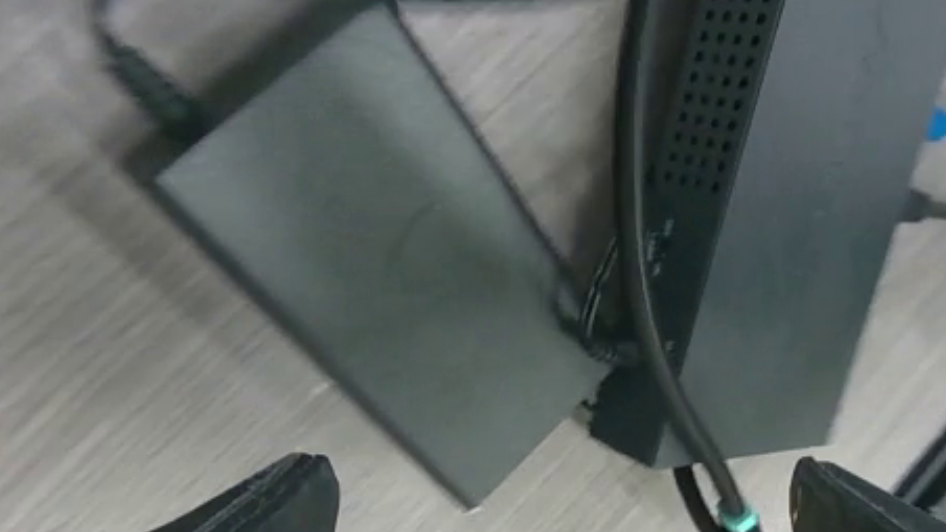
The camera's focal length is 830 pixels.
the flat dark brick along-axis offset from the gripper tips = 0.04m
the flat dark brick side relative to gripper (left/right) = Left
the switch forward offset from the jaw tips along the gripper's pointing direction = 0.11m
